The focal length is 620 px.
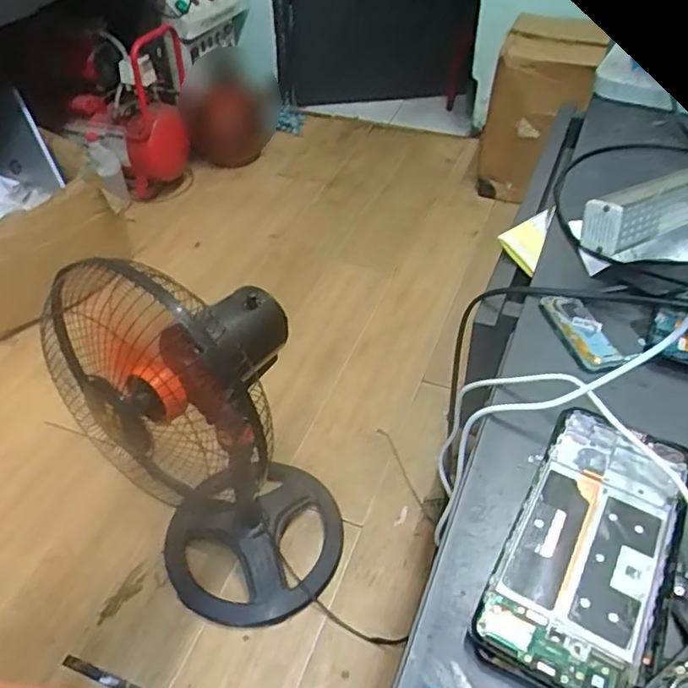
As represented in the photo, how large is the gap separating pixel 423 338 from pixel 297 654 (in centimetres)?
78.0

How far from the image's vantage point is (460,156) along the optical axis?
75.91 inches

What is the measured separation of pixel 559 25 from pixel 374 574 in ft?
4.156

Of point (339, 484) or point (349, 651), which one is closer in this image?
point (349, 651)

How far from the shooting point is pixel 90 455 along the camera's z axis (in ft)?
4.360

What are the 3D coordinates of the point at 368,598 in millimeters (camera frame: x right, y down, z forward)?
(42, 443, 1077)

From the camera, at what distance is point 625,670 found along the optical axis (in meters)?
0.264

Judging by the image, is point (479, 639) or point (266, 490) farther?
point (266, 490)

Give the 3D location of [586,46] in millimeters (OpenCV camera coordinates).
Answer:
(578, -712, 1479)

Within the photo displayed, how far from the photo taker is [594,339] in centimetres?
41.3

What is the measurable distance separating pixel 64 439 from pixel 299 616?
663 mm

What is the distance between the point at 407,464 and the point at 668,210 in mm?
892

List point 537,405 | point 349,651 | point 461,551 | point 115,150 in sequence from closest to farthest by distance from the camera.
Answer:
point 461,551
point 537,405
point 349,651
point 115,150

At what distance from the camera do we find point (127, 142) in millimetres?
1836

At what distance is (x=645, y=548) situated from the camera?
30.6 cm

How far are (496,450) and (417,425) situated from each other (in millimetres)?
964

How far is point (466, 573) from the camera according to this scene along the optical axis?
1.014ft

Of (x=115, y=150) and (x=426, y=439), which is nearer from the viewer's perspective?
(x=426, y=439)

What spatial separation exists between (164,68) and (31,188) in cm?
59.4

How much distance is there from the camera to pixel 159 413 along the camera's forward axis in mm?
749

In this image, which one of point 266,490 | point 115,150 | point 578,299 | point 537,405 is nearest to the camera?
point 537,405

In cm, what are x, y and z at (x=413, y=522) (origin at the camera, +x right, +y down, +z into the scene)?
(13.3, 34.0, 117.8)

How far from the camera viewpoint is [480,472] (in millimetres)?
353
